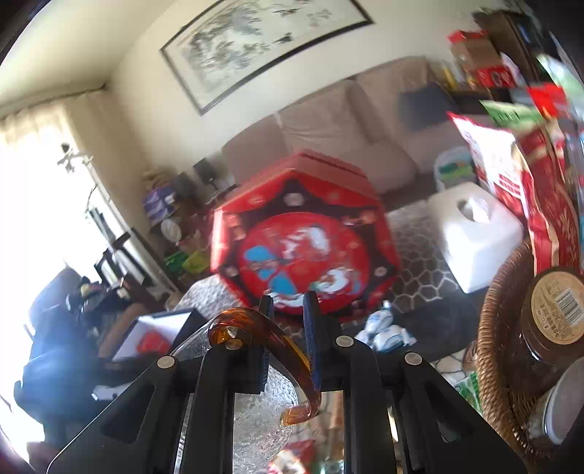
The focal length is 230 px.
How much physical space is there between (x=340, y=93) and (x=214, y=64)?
1237 millimetres

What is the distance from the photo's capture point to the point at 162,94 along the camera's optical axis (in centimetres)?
169.1

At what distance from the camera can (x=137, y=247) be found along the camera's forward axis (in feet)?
5.022

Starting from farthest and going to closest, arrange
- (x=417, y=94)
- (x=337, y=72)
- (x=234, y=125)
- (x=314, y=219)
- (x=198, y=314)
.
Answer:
1. (x=234, y=125)
2. (x=337, y=72)
3. (x=417, y=94)
4. (x=198, y=314)
5. (x=314, y=219)

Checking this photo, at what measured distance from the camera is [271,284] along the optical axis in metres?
0.337

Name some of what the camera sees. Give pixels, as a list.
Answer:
- wicker basket (493, 346)
- barcode label (560, 300)

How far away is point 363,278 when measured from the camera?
31.6 cm

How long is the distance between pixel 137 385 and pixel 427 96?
175.4cm

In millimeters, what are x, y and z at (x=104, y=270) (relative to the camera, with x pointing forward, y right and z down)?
(1270, -1386, 192)

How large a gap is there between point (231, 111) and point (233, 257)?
1913mm

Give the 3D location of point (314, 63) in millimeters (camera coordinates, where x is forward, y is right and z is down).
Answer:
(1389, 218, -1487)

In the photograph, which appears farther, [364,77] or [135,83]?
[135,83]

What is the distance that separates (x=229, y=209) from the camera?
11.07 inches

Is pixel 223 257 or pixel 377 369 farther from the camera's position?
pixel 223 257

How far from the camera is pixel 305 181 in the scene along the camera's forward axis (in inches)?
9.82

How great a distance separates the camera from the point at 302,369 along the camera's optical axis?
100 mm

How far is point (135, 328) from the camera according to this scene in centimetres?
52.8

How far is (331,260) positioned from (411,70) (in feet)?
5.772
